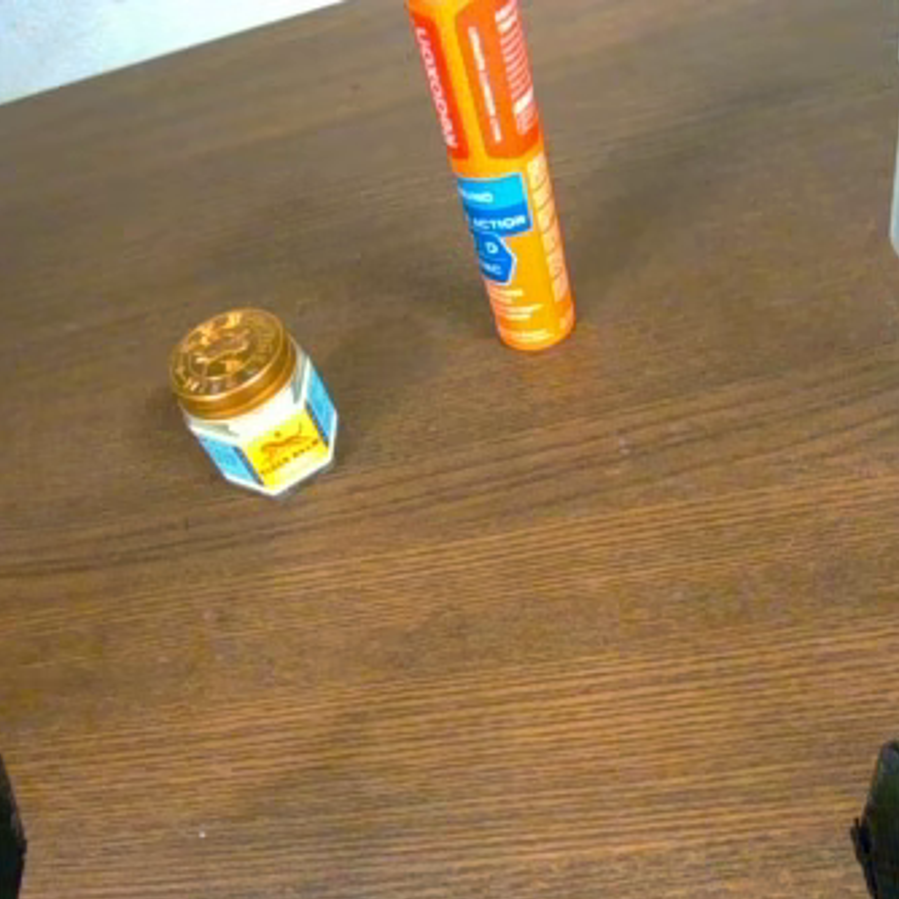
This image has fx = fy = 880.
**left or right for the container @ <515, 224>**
right

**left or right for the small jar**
left

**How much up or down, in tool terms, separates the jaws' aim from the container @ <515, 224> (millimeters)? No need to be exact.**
27 up

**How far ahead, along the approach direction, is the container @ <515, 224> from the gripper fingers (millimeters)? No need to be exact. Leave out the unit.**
204

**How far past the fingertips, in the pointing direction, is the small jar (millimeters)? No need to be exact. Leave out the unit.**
178

